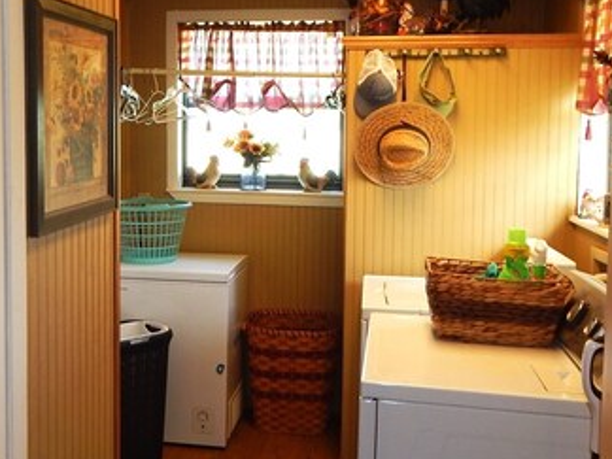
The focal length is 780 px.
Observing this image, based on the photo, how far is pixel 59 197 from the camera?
4.73ft

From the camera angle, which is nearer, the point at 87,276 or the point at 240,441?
the point at 87,276

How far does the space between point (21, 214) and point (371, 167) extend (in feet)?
6.78

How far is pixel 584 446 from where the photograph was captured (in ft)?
6.43

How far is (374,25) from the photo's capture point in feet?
10.9

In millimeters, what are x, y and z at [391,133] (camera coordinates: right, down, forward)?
(339, -388, 3146)

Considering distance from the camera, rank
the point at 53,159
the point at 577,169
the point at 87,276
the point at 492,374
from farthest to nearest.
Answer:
the point at 577,169
the point at 492,374
the point at 87,276
the point at 53,159

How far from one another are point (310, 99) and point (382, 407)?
2.20 m

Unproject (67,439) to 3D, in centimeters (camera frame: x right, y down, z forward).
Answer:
(-49, 43, 159)

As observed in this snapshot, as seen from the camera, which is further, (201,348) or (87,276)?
(201,348)

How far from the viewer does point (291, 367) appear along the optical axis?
12.1ft

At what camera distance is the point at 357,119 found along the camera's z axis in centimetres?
319

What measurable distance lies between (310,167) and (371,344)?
71.0 inches

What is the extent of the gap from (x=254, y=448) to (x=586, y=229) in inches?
67.8

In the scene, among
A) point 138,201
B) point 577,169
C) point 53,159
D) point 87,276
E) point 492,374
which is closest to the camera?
point 53,159

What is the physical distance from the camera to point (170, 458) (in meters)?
3.45

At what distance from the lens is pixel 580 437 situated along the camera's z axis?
6.43 ft

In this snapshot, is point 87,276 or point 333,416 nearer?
point 87,276

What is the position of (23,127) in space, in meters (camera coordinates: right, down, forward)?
(-0.48, -0.17, 1.29)

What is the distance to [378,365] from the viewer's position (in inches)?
85.1

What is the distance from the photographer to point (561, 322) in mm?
2419

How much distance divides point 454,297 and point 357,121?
103 centimetres

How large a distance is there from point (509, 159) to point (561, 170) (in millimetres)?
207
